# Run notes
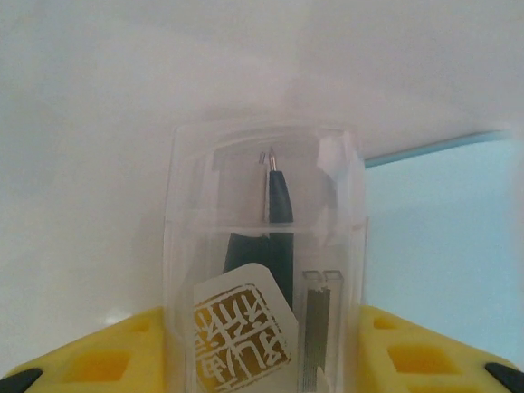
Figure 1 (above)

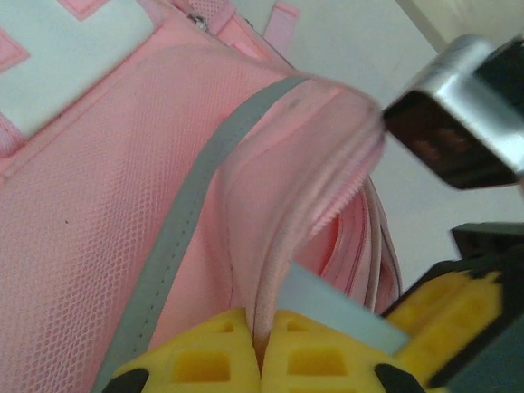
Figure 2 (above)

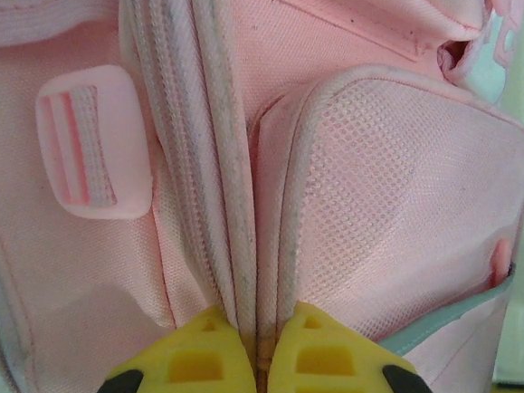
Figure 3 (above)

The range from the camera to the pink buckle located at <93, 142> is 92 mm.
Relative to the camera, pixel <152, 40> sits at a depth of 77 mm.
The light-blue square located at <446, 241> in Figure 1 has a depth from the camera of 109 mm.
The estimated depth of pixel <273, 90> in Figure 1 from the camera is 101 mm.
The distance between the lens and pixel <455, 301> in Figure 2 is 108 mm.
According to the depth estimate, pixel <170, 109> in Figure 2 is 185 mm from the camera.
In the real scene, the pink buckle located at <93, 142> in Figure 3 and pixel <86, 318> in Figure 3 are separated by 60 mm, point to point.
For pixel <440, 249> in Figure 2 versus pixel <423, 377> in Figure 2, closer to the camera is pixel <423, 377> in Figure 2.
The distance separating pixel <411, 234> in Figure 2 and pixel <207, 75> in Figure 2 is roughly 253 mm.
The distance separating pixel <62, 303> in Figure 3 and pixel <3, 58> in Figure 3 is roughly 73 mm.
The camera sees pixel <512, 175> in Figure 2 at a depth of 102 mm.
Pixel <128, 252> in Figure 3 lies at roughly 112 mm from the camera.
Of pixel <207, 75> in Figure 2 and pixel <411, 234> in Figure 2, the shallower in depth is pixel <207, 75> in Figure 2.
